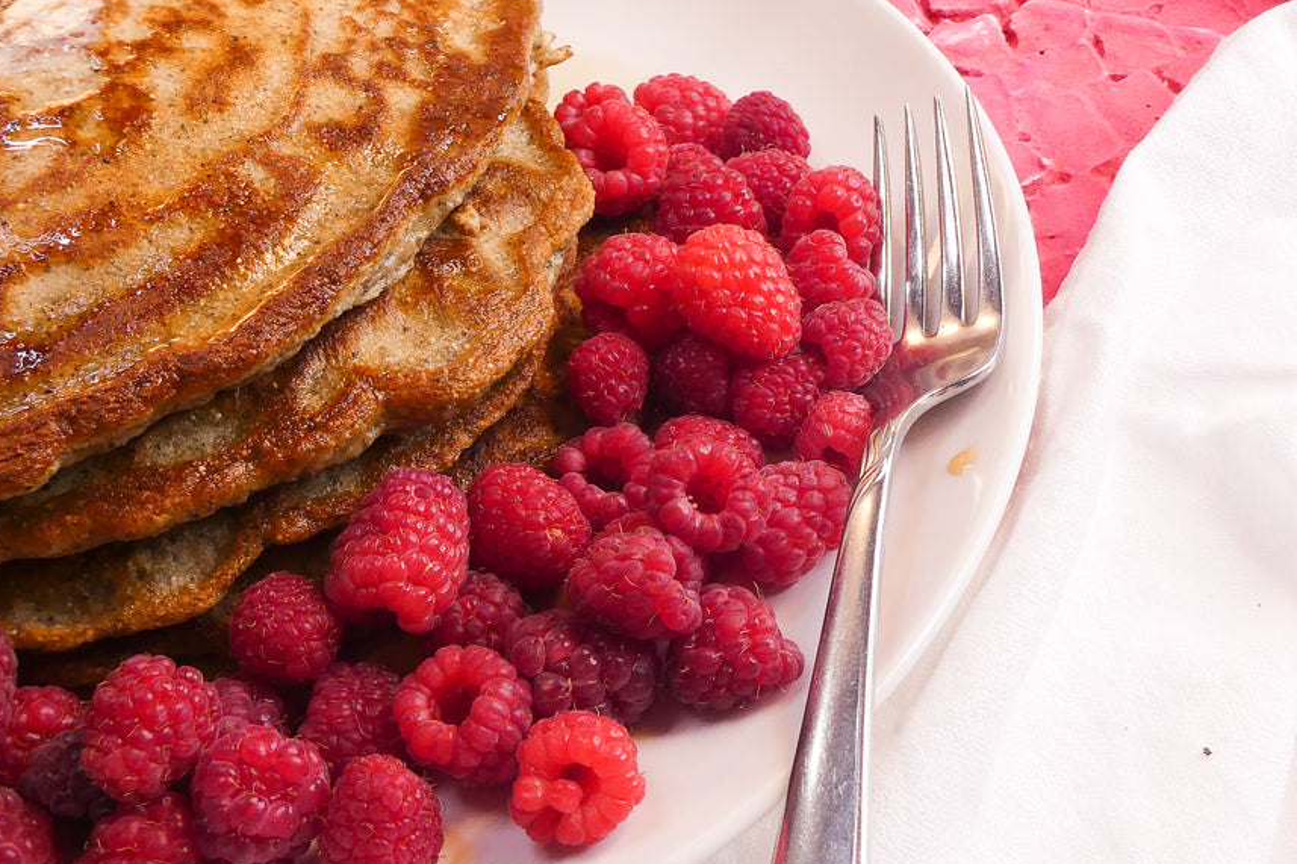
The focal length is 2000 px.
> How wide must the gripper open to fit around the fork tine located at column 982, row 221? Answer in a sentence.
The width across the fork tine located at column 982, row 221 works out to 0.3 cm.
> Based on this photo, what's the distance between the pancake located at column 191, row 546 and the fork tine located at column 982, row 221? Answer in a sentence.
The real-world distance between the pancake located at column 191, row 546 and the fork tine located at column 982, row 221 is approximately 12.7 cm.
